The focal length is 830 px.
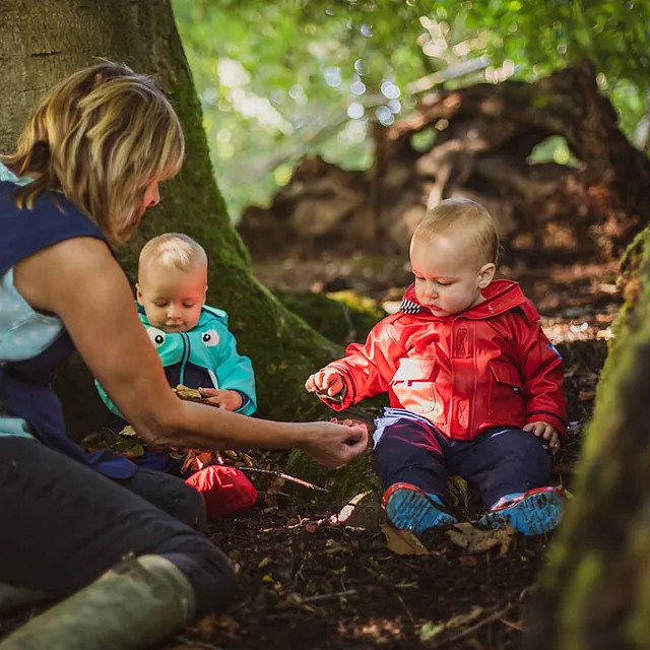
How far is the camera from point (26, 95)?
421 centimetres

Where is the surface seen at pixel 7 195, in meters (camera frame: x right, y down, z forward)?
(-1.02, -0.42, 2.66)

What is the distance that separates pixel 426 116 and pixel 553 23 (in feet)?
10.3

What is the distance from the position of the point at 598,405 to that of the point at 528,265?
626 cm

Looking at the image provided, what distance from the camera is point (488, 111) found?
28.6 ft

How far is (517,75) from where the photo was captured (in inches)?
376

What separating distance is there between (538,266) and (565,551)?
7.41 metres

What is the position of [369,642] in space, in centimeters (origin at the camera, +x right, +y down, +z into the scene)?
(13, 92, 240)

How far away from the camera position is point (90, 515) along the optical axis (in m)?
2.54

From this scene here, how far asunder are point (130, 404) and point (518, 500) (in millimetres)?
1543

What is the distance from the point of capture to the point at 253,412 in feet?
13.5

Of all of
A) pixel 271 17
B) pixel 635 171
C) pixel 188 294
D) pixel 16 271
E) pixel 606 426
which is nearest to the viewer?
pixel 606 426

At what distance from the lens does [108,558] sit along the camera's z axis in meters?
2.49

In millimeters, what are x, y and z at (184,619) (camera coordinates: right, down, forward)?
(-402, 840, 2365)

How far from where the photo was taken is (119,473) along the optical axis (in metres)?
2.83

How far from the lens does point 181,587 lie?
7.72 ft

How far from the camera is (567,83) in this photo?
820 centimetres

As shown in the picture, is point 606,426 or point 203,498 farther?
point 203,498

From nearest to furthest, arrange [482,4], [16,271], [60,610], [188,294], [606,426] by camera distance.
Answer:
[606,426] → [60,610] → [16,271] → [188,294] → [482,4]

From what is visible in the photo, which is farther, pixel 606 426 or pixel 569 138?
pixel 569 138

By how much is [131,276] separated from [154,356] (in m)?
1.81

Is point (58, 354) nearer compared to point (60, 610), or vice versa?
point (60, 610)

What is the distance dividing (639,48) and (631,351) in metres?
5.34
